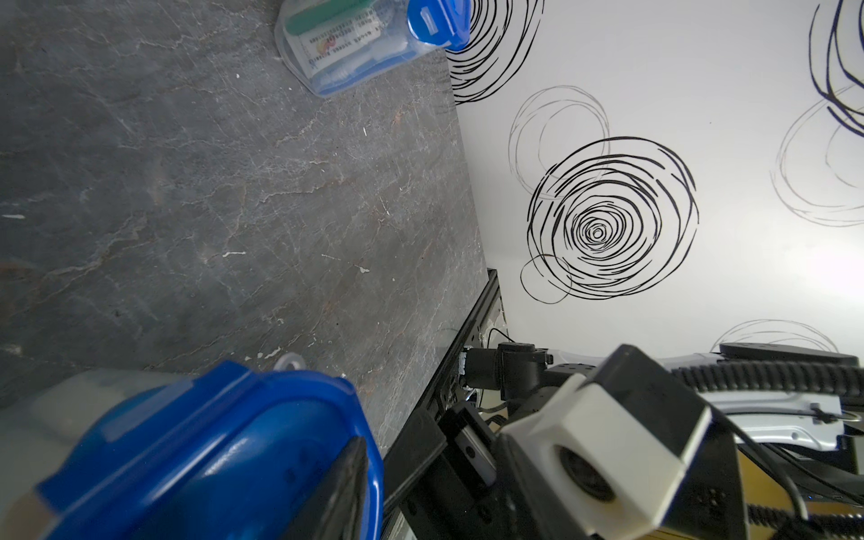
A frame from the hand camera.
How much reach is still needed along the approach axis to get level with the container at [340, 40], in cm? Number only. 22.1
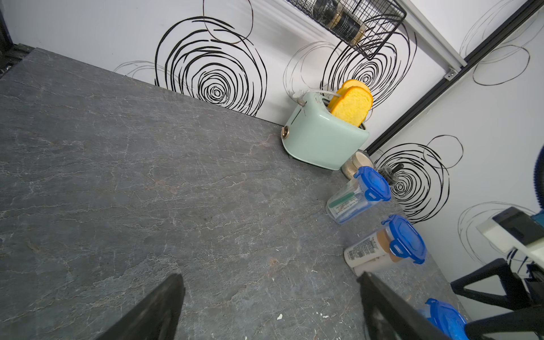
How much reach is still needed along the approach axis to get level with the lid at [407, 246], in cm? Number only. 19.2
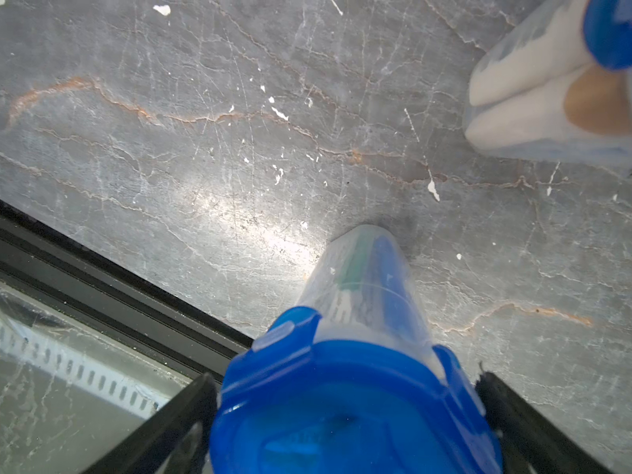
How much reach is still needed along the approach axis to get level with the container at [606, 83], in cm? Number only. 1.7
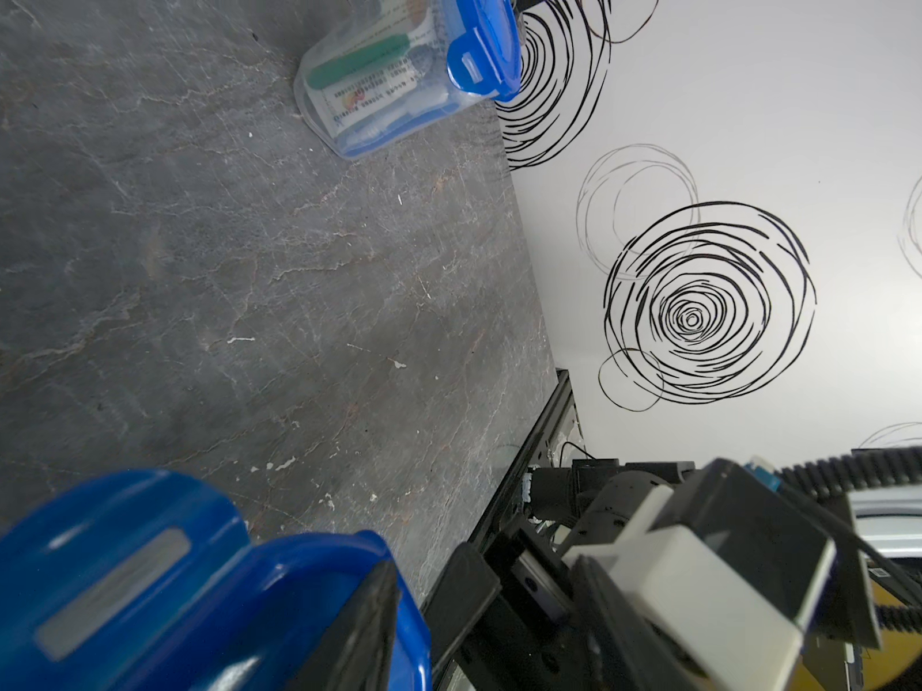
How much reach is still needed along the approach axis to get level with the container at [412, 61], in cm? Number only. 22.5
